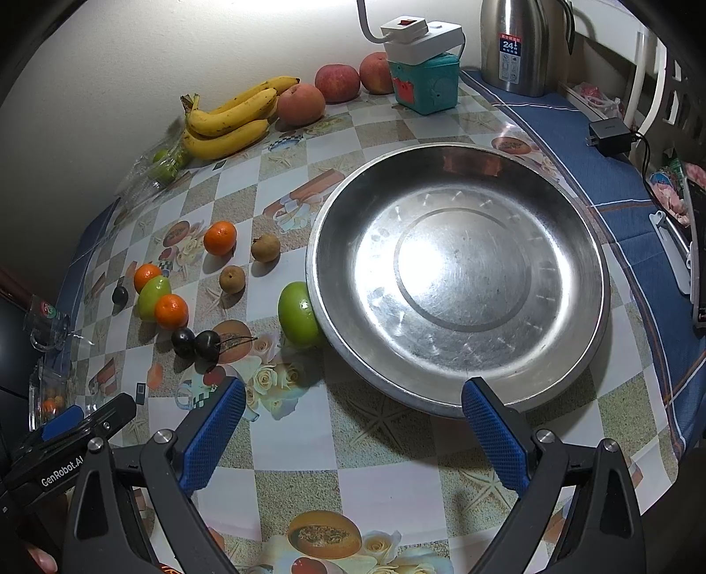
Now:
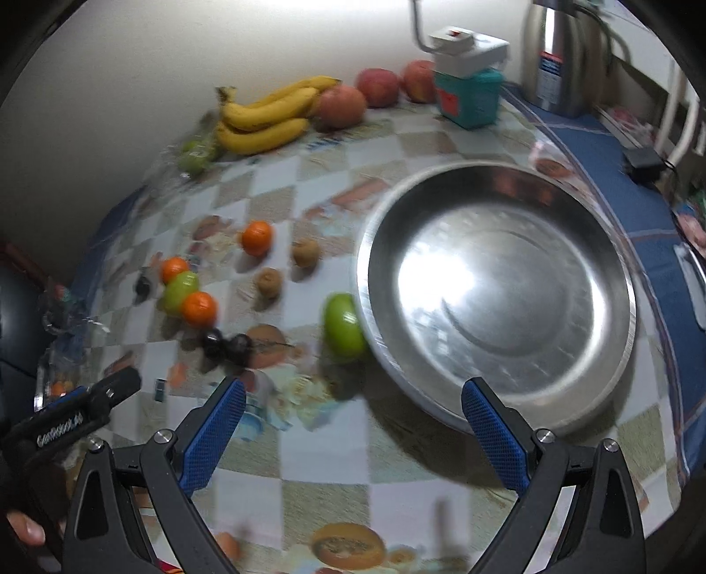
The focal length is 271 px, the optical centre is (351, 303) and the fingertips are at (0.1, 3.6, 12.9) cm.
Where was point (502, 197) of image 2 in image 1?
[457, 176]
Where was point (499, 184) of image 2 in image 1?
[452, 163]
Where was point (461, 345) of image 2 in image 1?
[421, 325]
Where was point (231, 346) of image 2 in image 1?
[202, 344]
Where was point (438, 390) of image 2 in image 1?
[401, 373]
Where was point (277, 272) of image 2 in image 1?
[240, 269]
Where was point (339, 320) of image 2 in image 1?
[296, 309]
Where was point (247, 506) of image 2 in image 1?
[225, 499]
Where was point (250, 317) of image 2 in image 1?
[217, 314]
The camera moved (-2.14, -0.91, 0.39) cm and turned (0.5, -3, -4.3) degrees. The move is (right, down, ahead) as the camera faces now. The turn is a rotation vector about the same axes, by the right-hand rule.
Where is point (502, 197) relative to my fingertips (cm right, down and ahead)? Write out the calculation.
In image 1: (457, 176)
Lens distortion: too large to triangulate
Depth by eye ≈ 21.6 cm
Right of the camera ≈ 14.5 cm
Down from the camera ≈ -10.2 cm
Offset = (right, down, depth) - fingertips = (14.5, -10.2, 21.6) - (0.1, 3.6, 12.9) = (14.4, -13.8, 8.7) cm
Would closing now pinch that exact spot? no
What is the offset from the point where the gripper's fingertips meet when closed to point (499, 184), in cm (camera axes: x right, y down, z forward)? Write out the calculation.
In image 1: (452, 163)
Lens distortion: too large to triangulate
Depth by eye ≈ 21.2 cm
Right of the camera ≈ 14.0 cm
Down from the camera ≈ -11.4 cm
Offset = (right, down, depth) - fingertips = (14.0, -11.4, 21.2) - (0.1, 3.6, 12.9) = (13.9, -15.0, 8.3) cm
Would closing now pinch that exact spot? no
